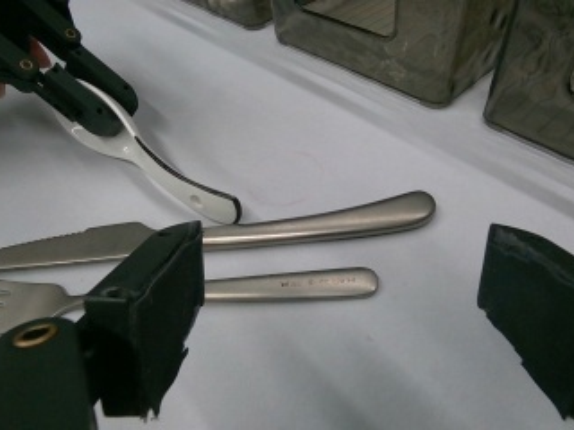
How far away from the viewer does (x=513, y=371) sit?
12.3cm

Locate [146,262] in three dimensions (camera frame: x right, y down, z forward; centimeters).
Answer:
(-2.6, 0.9, 7.2)

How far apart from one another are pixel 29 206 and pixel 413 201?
20.1 centimetres

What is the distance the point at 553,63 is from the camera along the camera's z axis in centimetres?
15.9

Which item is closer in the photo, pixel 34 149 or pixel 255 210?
pixel 255 210

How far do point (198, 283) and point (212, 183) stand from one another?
0.12m

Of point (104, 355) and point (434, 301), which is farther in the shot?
point (434, 301)

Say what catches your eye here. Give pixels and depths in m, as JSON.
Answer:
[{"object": "knife", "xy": [318, 221], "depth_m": 0.174}, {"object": "fork", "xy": [282, 287], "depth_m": 0.156}, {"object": "spoon", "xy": [165, 176], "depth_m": 0.196}]

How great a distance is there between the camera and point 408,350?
0.13 meters

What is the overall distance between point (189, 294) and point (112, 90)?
0.565 feet

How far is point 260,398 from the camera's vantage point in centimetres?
13.2

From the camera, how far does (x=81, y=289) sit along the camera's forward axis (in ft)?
0.57

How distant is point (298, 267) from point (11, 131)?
0.23 m

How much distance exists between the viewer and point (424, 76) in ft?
0.68

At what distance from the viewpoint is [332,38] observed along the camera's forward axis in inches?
9.67

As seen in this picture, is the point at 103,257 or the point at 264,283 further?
the point at 103,257

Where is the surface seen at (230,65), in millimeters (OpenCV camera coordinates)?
(-41, -109, 284)

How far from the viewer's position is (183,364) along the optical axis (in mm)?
144
